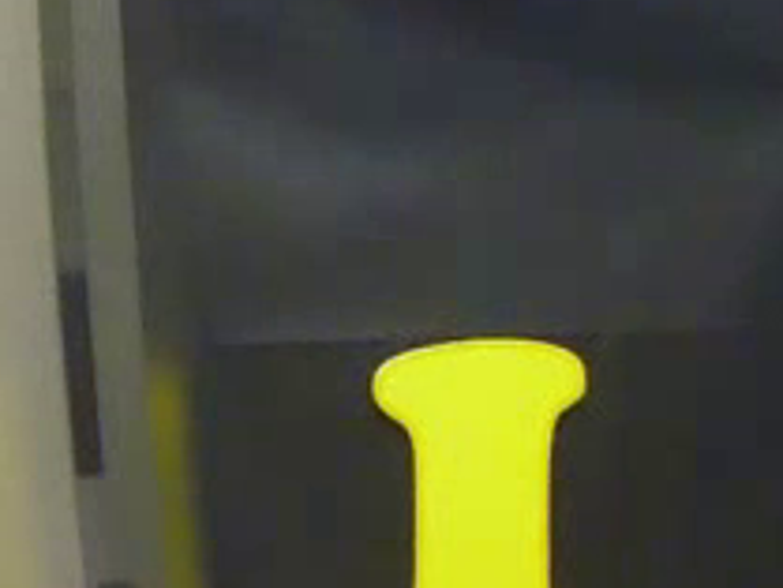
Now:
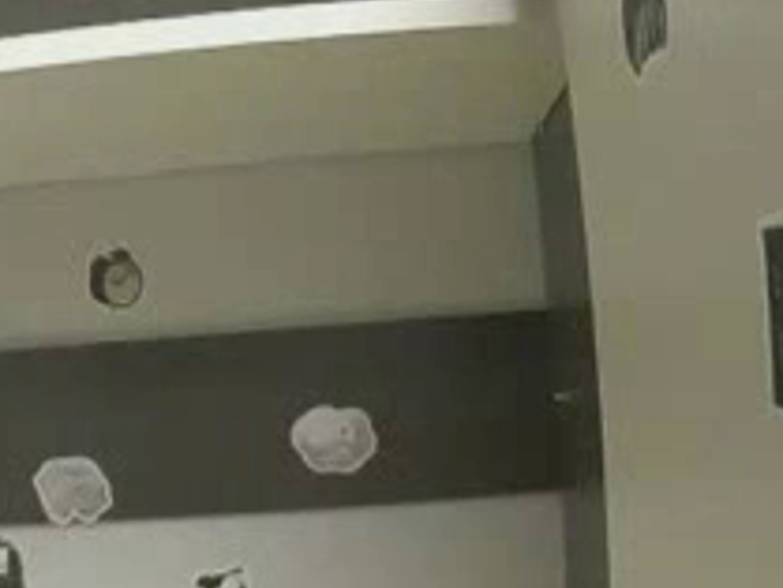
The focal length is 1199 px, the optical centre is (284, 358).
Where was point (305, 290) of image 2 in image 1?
out of view
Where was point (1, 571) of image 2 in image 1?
out of view
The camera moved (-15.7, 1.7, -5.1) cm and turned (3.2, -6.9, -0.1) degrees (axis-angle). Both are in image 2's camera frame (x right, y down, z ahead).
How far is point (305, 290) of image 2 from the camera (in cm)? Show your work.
In image 1: out of view, so can't triangulate
Depth ≈ 74.3 cm
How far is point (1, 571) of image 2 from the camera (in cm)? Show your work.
In image 1: out of view, so can't triangulate
Depth ≈ 74.5 cm
